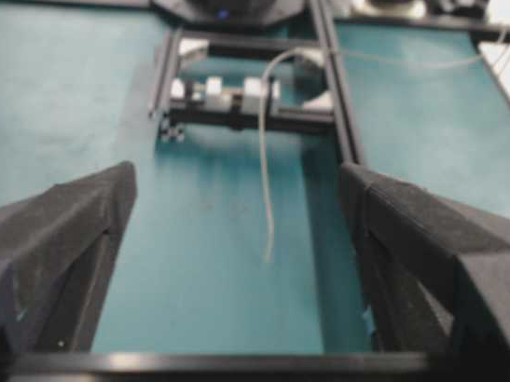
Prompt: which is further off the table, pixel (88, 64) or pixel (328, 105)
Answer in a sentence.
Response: Pixel (328, 105) is higher.

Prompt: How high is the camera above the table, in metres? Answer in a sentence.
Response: It's 0.342 meters up.

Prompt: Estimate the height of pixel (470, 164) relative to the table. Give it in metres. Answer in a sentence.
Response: It's 0.000 meters up.

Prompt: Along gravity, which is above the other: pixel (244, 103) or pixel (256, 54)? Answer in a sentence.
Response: It's pixel (244, 103).

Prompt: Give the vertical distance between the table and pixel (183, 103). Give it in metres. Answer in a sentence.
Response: Its height is 0.032 meters.

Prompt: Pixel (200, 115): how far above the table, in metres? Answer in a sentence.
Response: Its height is 0.025 meters.

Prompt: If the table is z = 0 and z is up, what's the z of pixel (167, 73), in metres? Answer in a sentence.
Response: Its height is 0.033 meters.

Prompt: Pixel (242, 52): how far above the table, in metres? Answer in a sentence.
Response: It's 0.020 meters up.

